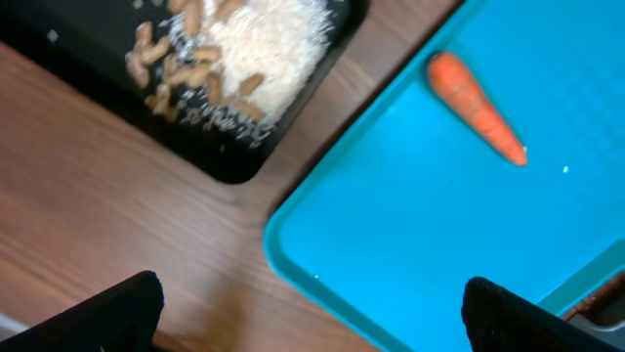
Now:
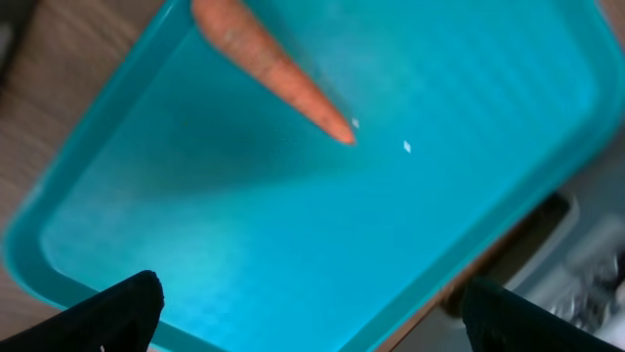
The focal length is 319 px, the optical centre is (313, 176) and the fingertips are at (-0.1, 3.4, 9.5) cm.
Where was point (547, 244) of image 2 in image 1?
out of view
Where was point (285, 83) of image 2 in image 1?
[486, 120]
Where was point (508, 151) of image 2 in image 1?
out of view
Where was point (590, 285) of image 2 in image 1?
out of view
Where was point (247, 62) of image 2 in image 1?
[462, 105]
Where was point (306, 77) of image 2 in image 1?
[499, 116]
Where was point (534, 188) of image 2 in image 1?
out of view
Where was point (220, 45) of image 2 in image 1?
[445, 93]
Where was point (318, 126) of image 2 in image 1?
[501, 152]
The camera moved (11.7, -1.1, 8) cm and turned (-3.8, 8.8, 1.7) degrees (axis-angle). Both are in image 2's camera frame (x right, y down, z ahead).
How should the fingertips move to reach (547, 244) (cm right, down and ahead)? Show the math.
In image 1: out of view, so can't triangulate
Depth ≈ 26.7 cm
Right of the camera ≈ 19.9 cm
Down from the camera ≈ 5.8 cm
Offset = (right, down, depth) - fingertips = (19.9, 5.8, 26.7) - (-0.1, 3.4, 9.5) = (20.0, 2.4, 17.2) cm
Is that point where the fingertips would close? no
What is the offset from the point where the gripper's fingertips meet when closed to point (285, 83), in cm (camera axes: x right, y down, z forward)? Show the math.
In image 1: (486, 120)
Lens distortion: small
Without the rotation = (486, 120) rotated by (3.8, -8.8, -1.7) degrees = (427, 98)
Parallax in x = 427 - 285 = 142 px
Pixels from centre = 427 - 313 = 114 px
Depth = (focal length · move right - pixels from centre · move ahead) / parallax = (319 · 11.7 - 114 · 8) / 142 = (3732.3 - 912) / 142 = 2820.3 / 142 = 19.9 cm
Right of the camera = (x - centre x) · depth / focal length = (285 - 313) · 19.9 / 319 = -1.7 cm
Down from the camera = (y - centre y) · depth / focal length = (83 - 176) · 19.9 / 319 = -5.8 cm
Offset = (right, down, depth) - fingertips = (-1.7, -5.8, 19.9) - (-0.1, 3.4, 9.5) = (-1.6, -9.2, 10.4) cm
Is that point where the fingertips would close? no
